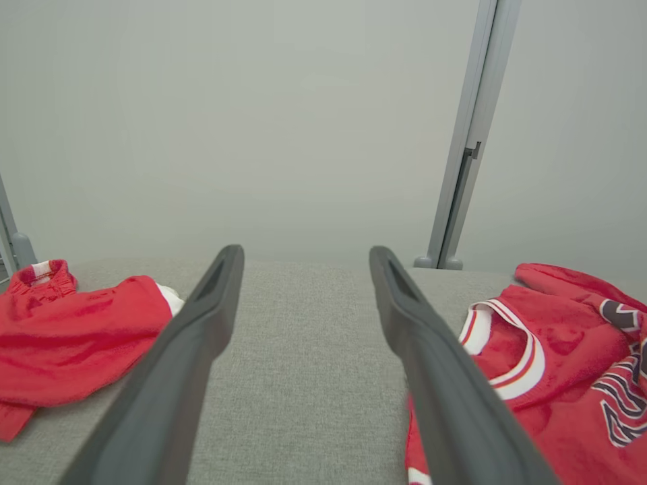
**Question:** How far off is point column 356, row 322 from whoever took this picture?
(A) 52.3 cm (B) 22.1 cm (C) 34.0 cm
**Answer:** C

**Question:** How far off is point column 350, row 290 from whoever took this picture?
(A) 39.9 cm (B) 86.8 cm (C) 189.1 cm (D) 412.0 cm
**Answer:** A

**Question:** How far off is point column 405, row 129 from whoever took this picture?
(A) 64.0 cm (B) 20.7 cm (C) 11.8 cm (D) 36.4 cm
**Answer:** A

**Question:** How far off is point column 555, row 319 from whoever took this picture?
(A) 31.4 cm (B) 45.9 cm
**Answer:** A

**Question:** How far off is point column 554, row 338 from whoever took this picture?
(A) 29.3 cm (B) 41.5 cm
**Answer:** A

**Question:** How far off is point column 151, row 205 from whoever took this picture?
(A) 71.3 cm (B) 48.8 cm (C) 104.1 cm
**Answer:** A

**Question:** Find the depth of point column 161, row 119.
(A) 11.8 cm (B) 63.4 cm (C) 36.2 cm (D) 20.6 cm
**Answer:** B

